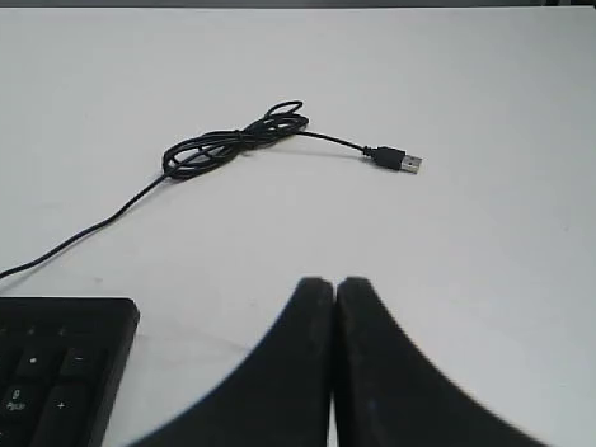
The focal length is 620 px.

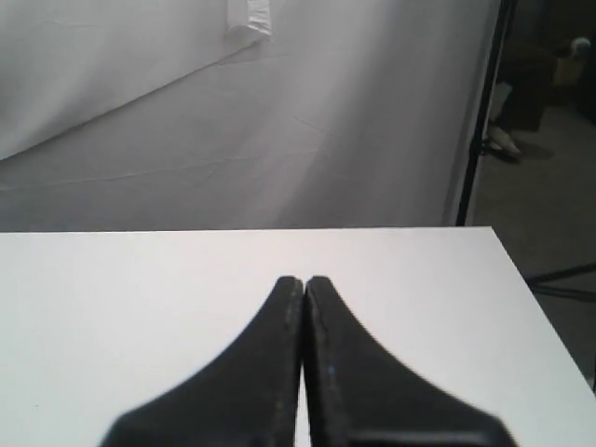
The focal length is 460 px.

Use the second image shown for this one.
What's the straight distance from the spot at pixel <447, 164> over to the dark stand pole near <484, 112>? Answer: about 0.151 m
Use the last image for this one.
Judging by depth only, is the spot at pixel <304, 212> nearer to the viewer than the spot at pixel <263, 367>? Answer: no
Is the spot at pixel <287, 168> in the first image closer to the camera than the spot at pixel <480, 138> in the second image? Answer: yes
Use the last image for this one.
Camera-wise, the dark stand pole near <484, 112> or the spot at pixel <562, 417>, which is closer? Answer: the spot at pixel <562, 417>
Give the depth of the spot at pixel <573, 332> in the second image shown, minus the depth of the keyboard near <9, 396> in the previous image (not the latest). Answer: 1.009 m
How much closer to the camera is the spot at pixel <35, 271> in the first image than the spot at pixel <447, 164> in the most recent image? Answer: 0.783 m
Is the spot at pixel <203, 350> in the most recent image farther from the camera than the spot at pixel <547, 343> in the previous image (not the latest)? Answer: yes
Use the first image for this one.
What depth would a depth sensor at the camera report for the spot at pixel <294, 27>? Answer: about 0.564 m
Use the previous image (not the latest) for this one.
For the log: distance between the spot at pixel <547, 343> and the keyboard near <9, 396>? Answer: about 0.235 m
